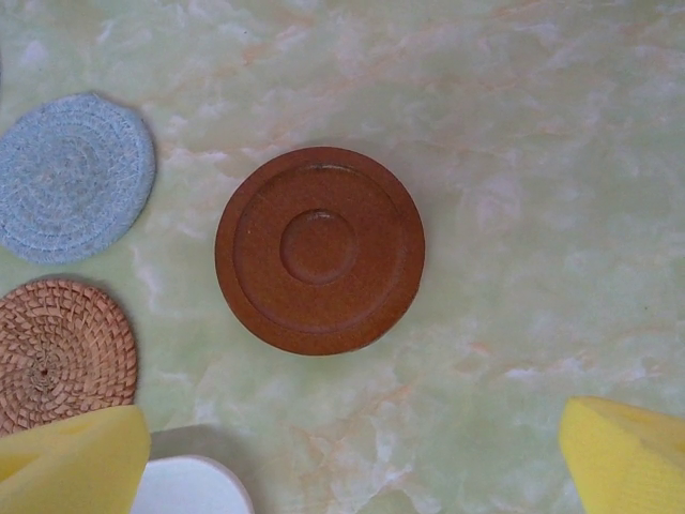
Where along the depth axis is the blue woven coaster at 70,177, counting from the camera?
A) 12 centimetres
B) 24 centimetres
B) 24 centimetres
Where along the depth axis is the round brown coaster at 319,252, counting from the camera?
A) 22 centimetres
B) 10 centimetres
A) 22 centimetres
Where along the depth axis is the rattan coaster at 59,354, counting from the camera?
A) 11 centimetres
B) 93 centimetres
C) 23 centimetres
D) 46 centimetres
C) 23 centimetres
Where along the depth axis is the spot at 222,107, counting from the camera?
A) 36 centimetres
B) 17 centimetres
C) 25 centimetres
C) 25 centimetres
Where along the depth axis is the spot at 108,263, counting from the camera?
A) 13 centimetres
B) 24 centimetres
B) 24 centimetres
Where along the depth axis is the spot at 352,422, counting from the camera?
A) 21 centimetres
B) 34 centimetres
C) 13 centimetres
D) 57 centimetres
A) 21 centimetres
